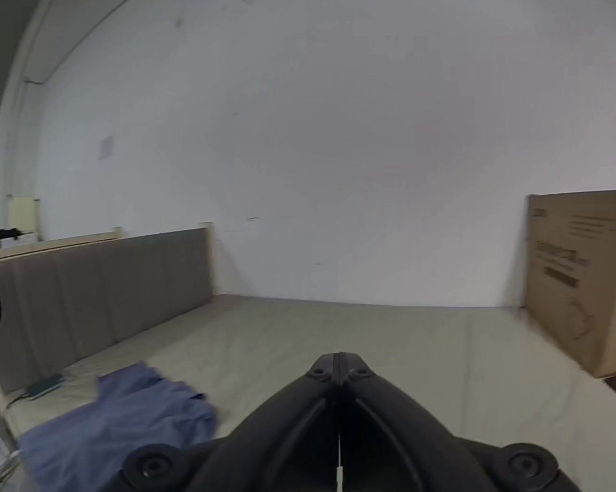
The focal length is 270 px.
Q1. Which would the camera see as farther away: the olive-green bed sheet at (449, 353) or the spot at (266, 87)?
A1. the spot at (266, 87)

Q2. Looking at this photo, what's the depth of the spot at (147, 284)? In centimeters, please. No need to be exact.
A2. approx. 93 cm

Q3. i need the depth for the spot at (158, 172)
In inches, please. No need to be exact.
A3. approx. 57 in

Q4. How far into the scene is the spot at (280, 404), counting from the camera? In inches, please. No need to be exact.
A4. approx. 3 in

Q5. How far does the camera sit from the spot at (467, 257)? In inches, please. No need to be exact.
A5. approx. 39 in

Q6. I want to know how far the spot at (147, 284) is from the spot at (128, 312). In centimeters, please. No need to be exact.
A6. approx. 14 cm

